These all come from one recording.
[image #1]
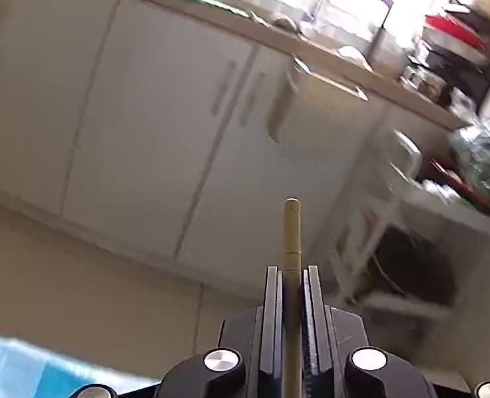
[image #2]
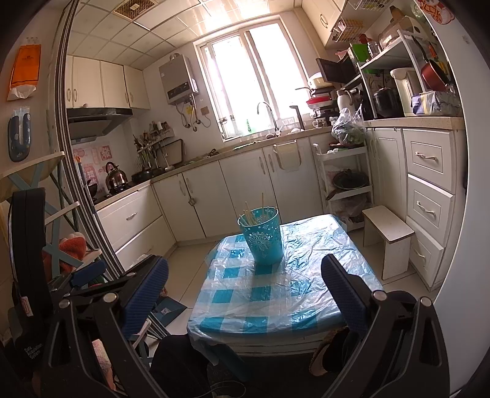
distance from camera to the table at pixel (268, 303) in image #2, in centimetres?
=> Approximately 43.7 cm
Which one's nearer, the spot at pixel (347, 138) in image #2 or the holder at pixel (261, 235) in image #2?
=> The holder at pixel (261, 235) in image #2
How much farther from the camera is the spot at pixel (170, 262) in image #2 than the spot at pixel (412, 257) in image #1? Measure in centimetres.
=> 60.9 cm
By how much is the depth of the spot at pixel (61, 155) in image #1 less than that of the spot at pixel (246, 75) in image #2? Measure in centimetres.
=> 69.3 cm
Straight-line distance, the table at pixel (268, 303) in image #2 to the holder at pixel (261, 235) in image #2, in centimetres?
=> Approximately 20.3 cm
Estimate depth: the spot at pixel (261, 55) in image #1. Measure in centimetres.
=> Approximately 96.3 cm
